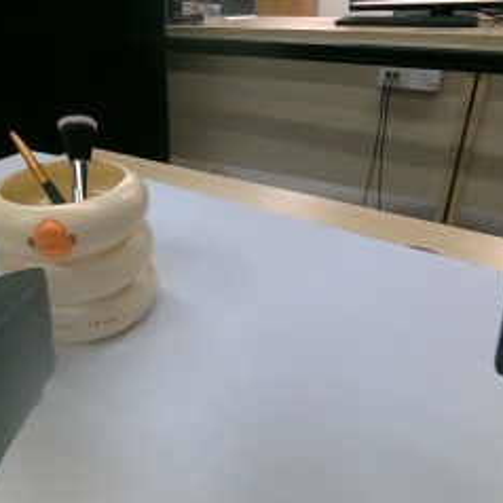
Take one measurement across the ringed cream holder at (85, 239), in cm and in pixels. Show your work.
Real size ≈ 12.6 cm
Opposite edges: (59, 164), (82, 342)
Size in the image = √((82 - 59)² + (342 - 164)²) = 179 px
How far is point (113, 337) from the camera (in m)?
0.310
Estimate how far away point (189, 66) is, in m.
1.701
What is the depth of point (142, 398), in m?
0.264
